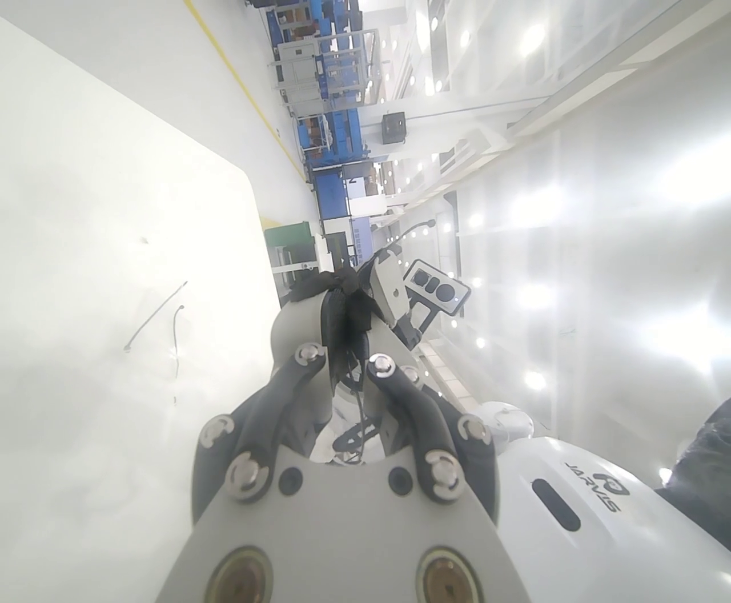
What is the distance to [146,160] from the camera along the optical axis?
0.349 meters

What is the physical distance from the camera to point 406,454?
0.068m

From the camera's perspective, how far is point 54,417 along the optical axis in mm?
204

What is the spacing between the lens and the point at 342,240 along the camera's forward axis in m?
3.452

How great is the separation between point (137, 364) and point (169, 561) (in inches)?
8.73

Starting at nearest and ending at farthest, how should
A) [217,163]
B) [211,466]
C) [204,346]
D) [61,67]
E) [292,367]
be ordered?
[211,466]
[292,367]
[61,67]
[204,346]
[217,163]

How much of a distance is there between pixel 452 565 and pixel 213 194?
1.998 ft

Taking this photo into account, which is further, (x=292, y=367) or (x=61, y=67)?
(x=61, y=67)

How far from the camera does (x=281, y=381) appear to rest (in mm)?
87

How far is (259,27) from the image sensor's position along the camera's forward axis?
358.8cm

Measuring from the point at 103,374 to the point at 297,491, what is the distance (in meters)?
0.296

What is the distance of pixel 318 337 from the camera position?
12.5 centimetres

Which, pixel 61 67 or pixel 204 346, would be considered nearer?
pixel 61 67

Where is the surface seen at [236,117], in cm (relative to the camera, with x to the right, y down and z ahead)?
(-108.5, -171.3, 239.7)

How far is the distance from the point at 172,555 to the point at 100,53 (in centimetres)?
180.5

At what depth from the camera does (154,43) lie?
1438 millimetres

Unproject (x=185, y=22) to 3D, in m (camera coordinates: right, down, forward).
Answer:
(-1.153, -1.920, 1.767)

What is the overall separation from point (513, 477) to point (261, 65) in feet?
15.813

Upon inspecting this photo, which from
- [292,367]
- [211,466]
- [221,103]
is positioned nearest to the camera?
[211,466]

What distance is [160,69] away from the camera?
4.780 ft

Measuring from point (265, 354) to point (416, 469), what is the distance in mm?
630

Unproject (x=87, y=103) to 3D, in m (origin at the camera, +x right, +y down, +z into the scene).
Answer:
(-0.286, -0.213, 0.276)

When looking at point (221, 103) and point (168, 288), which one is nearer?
point (168, 288)
